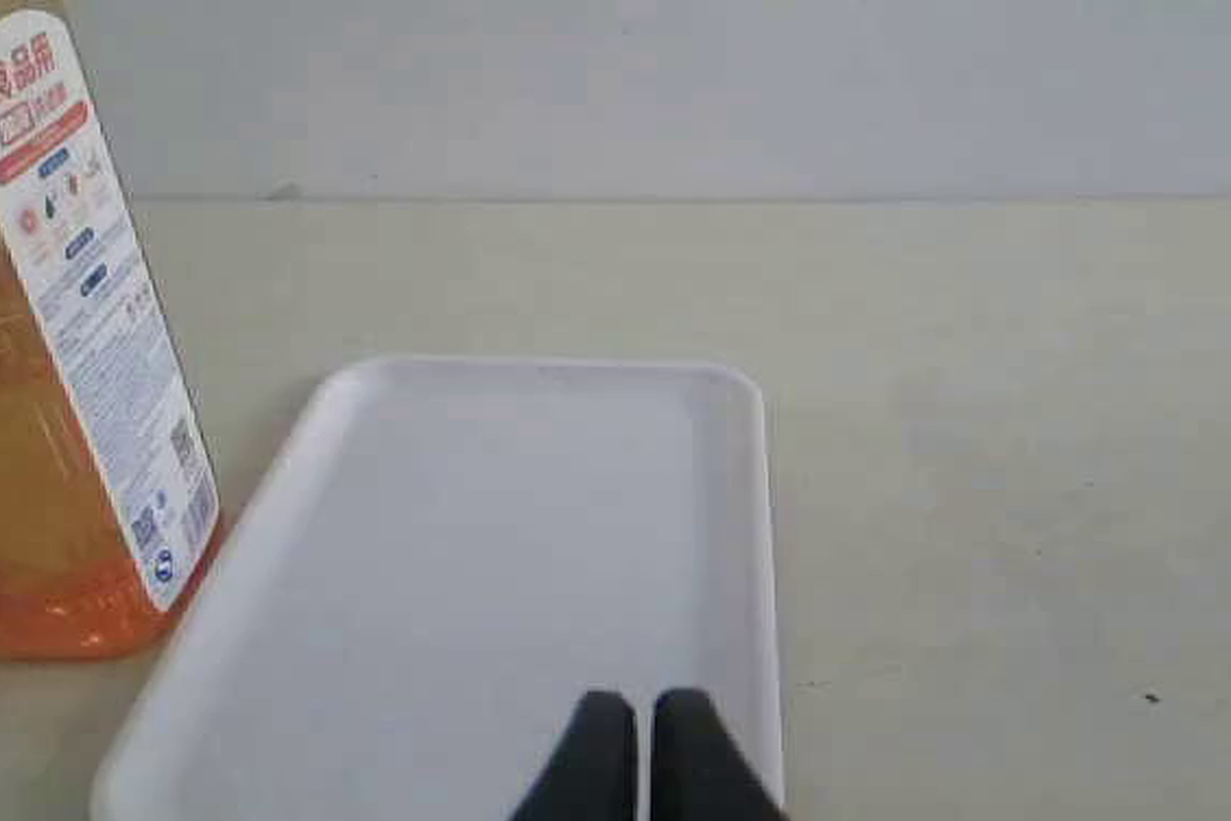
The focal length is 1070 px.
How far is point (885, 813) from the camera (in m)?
0.307
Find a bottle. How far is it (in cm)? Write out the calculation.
Pixel: (86, 481)
Edge pixels: (89, 90), (89, 658)
Apparent size = 658 - 90 = 568 px
True size ~ 17.5 cm
Distance from the camera = focal length * true size / apparent size = 1070 * 17.5 / 568 = 33.0 cm
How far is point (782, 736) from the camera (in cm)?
32.8
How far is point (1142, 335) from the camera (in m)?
0.526
